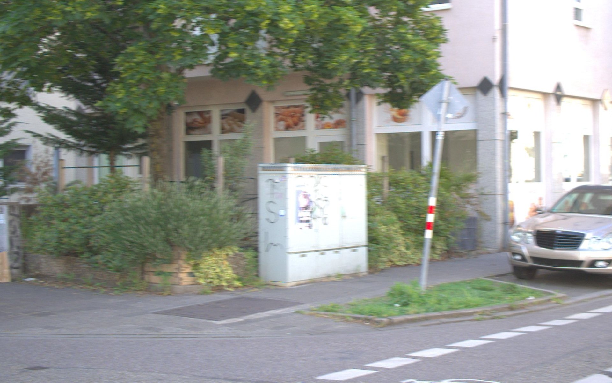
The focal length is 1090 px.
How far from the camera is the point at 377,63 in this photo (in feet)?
52.8

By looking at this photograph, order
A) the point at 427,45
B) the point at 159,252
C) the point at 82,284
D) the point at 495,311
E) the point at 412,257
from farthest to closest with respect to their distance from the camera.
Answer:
the point at 412,257
the point at 427,45
the point at 82,284
the point at 159,252
the point at 495,311

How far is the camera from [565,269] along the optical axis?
599 inches

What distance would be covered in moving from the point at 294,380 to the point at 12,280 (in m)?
8.45

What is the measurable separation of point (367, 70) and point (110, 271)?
471 centimetres

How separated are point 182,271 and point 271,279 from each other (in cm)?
132

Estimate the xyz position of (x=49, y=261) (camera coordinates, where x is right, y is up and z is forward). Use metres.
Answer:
(-3.74, -1.08, 16.05)

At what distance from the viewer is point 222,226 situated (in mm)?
14040

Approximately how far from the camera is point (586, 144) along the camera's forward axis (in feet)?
83.8

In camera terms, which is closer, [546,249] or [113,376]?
[113,376]

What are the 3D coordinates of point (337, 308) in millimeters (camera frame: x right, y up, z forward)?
(388, -1376, 12538)

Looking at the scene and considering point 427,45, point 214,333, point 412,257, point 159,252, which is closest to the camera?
point 214,333

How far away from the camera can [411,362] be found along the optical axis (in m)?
9.03

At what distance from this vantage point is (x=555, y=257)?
601 inches

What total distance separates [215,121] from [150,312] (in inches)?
542

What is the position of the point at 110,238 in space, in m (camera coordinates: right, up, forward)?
(-2.57, -0.67, 14.48)

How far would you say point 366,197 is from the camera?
16088mm

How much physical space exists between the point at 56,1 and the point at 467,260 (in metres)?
8.63

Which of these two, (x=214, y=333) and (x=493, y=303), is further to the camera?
(x=493, y=303)

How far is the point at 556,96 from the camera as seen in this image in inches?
912

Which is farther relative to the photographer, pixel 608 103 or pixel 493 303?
pixel 608 103

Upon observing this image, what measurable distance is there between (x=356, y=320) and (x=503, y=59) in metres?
10.4

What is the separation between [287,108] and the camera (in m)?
24.6
